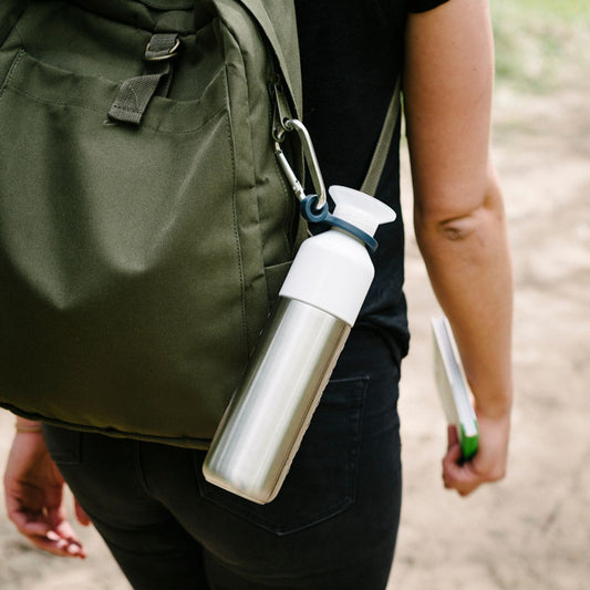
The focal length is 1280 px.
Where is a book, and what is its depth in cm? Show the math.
Position in the image: (454, 386)
Endpoints: (436, 318), (472, 456)
Span in pixels = √((472 − 436)² + (456 − 318)²) = 143 px
Actual span ≈ 15.2 cm
Depth = focal length × actual span ÷ span in pixels = 1280 × 15.2 ÷ 143 = 136.1 cm
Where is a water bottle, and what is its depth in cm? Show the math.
Position in the image: (298, 350)
Endpoints: (234, 492), (366, 195)
Span in pixels = √((366 − 234)² + (492 − 195)²) = 325 px
Actual span ≈ 26.0 cm
Depth = focal length × actual span ÷ span in pixels = 1280 × 26.0 ÷ 325 = 102.4 cm
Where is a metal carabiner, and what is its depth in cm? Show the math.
Position in the image: (308, 159)
Endpoints: (286, 120), (319, 208)
Span in pixels = √((319 − 286)² + (208 − 120)²) = 94 px
Actual span ≈ 7.7 cm
Depth = focal length × actual span ÷ span in pixels = 1280 × 7.7 ÷ 94 = 104.9 cm
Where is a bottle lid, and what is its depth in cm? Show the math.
Position in the image: (360, 209)
Endpoints: (329, 192), (392, 220)
Span in pixels = √((392 − 329)² + (220 − 192)²) = 69 px
Actual span ≈ 5.7 cm
Depth = focal length × actual span ÷ span in pixels = 1280 × 5.7 ÷ 69 = 105.7 cm
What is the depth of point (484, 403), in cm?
132.8
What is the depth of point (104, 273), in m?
1.028
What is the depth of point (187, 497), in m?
1.159
